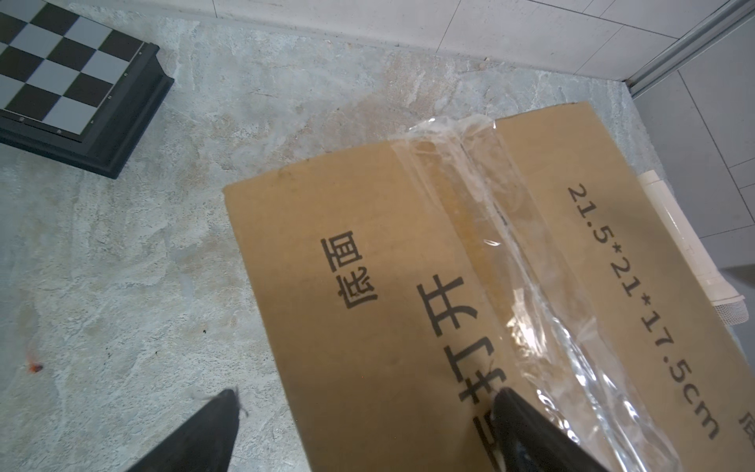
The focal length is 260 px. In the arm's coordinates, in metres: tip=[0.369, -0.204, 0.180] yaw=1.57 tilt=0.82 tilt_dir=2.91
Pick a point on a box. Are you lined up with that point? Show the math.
Box: at (470, 261)
Going straight down, the gripper lands at: (362, 403)
Offset right in the picture ≈ 0.042 m
Offset up in the picture ≈ 0.048 m
Picture right, in the arm's axes = (cos(yaw), sin(yaw)) = (cos(1.57), sin(1.57)) = (0.001, 1.000)
Picture up, in the arm's axes = (-sin(yaw), cos(yaw)) = (-1.000, 0.001)
Move = offset right · picture right + offset up · picture up = 0.042 · (0.001, 1.000) + 0.048 · (-1.000, 0.001) = (-0.048, 0.042) m
New position = tip + move = (0.369, -0.204) + (-0.048, 0.042) = (0.321, -0.162) m
Length of the move = √((-0.048)² + 0.042²) = 0.064 m
Lined up (within 0.02 m)? 0.064 ≥ 0.02, so no
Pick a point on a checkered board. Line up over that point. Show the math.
Checkered board: at (67, 58)
Going straight down, the gripper lands at: (362, 403)
Offset right in the picture ≈ -0.240 m
Offset up in the picture ≈ 0.249 m
Picture right, in the arm's axes = (cos(yaw), sin(yaw)) = (cos(1.57), sin(1.57)) = (0.001, 1.000)
Picture up, in the arm's axes = (-sin(yaw), cos(yaw)) = (-1.000, 0.001)
Move = offset right · picture right + offset up · picture up = -0.240 · (0.001, 1.000) + 0.249 · (-1.000, 0.001) = (-0.249, -0.240) m
New position = tip + move = (0.369, -0.204) + (-0.249, -0.240) = (0.120, -0.444) m
Length of the move = √((-0.249)² + (-0.240)²) = 0.346 m
Lined up to begin with (within 0.02 m)? 0.346 ≥ 0.02, so no
